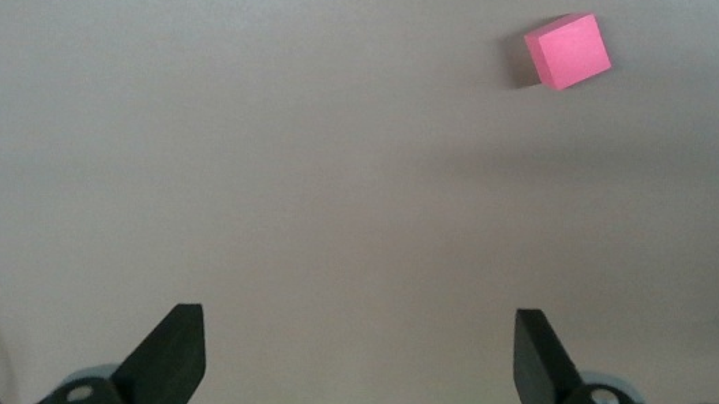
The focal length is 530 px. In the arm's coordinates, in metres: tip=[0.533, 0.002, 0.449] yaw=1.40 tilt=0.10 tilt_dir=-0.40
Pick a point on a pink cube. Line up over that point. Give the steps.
Pink cube: pixel (569, 53)
Going straight down, the gripper lands at: (393, 118)
Offset right in the image ≈ 0.181 m
Offset up in the image ≈ 0.073 m
Image right, in the arm's axes = (cos(yaw), sin(yaw)) = (cos(1.40), sin(1.40)) = (0.170, 0.985)
Image up, in the arm's axes = (-sin(yaw), cos(yaw)) = (-0.985, 0.170)
Move = offset right · image right + offset up · image up = 0.181 · (0.170, 0.985) + 0.073 · (-0.985, 0.170) = (-0.041, 0.191) m
Target = tip + move = (0.533, 0.002) + (-0.041, 0.191) = (0.492, 0.193) m
Distance to move = √((-0.041)² + 0.191²) = 0.195 m
Already lined up (within 0.02 m)? 0.195 ≥ 0.02, so no
